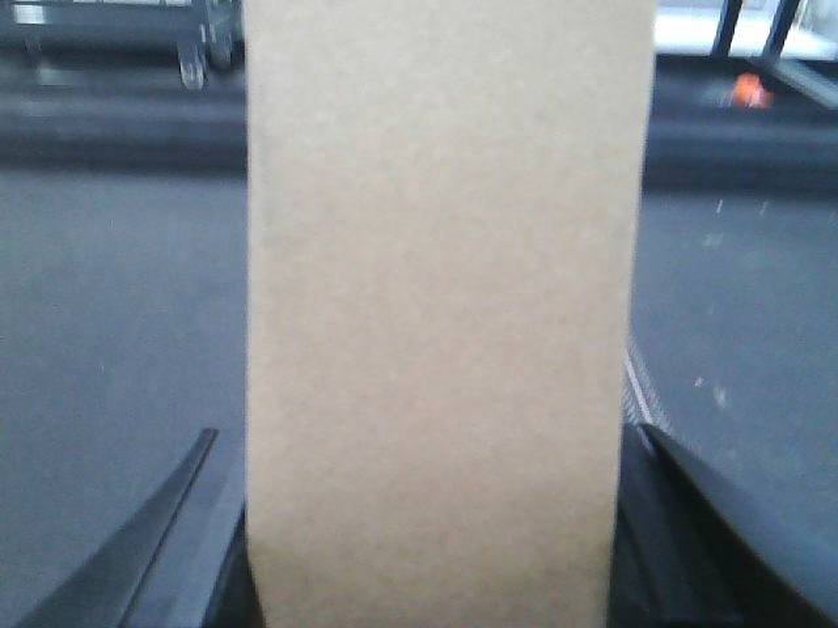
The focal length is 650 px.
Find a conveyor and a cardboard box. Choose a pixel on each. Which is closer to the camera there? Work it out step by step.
Conveyor: pixel (119, 329), depth ≈ 58.4 cm
Cardboard box: pixel (439, 315), depth ≈ 8.1 cm
Compare the depths: 8.1 < 58.4
Closer to the camera: cardboard box
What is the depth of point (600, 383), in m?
0.082
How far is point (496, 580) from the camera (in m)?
0.085
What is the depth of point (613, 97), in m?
0.079
